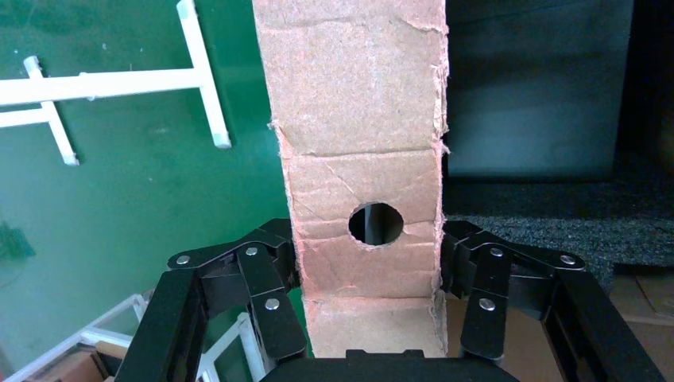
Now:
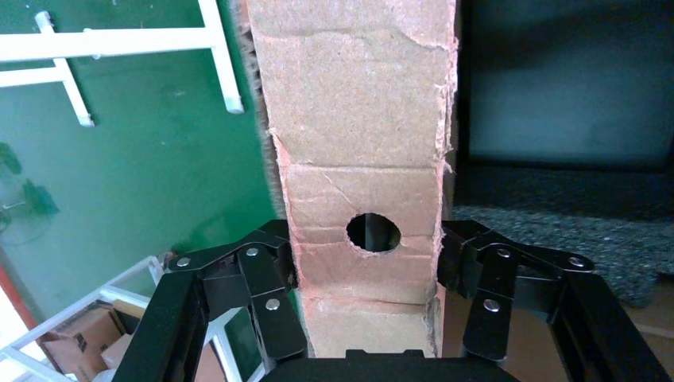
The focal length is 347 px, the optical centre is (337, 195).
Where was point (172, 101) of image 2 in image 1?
[159, 138]
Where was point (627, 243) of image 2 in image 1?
[586, 239]
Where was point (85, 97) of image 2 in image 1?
[71, 137]
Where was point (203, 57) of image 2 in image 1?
[190, 96]
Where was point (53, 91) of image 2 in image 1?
[38, 131]
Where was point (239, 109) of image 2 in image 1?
[227, 144]
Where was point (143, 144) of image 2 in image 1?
[129, 181]
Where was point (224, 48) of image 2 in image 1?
[212, 87]
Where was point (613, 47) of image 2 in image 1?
[559, 79]
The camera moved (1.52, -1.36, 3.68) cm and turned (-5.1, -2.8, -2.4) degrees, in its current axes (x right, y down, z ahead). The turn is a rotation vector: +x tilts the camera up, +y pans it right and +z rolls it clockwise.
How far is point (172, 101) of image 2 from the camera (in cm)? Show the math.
Match in image 1: (159, 138)
Lens distortion: small
Without the rotation = (159, 138) rotated by (5.1, 2.8, 2.4) degrees = (180, 100)
Shift in x = 180 - 172 = 8 px, too small to triangulate
Estimated depth ~ 129.5 cm
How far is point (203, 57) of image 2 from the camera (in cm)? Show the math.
Match in image 1: (190, 96)
Lens distortion: small
Without the rotation = (190, 96) rotated by (5.1, 2.8, 2.4) degrees = (210, 58)
Shift in x = 210 - 203 = 7 px, too small to triangulate
Estimated depth ~ 112.4 cm
